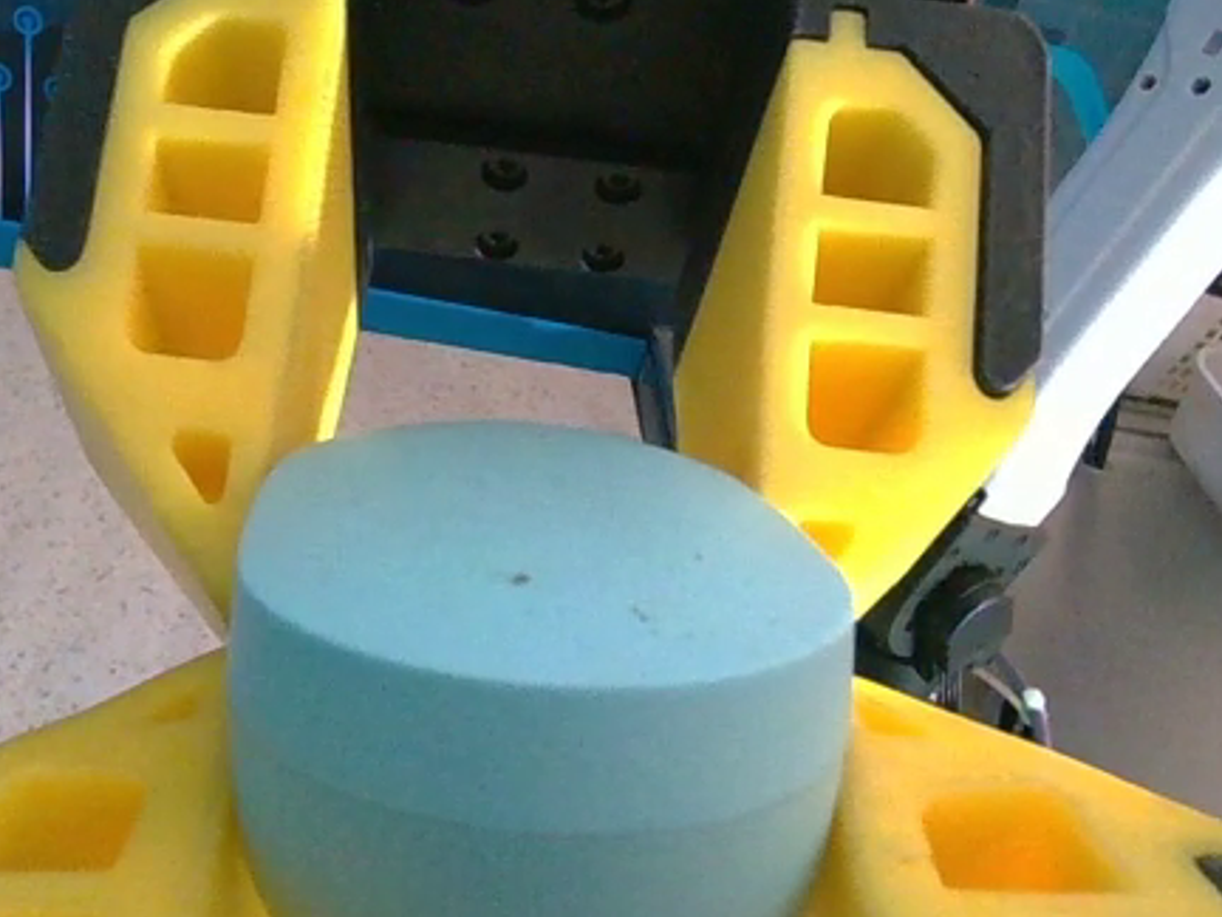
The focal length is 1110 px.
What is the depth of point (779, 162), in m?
0.102
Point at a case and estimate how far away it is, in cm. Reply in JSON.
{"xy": [544, 697], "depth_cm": 5.6}
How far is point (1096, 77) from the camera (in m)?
0.666
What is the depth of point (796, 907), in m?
0.065
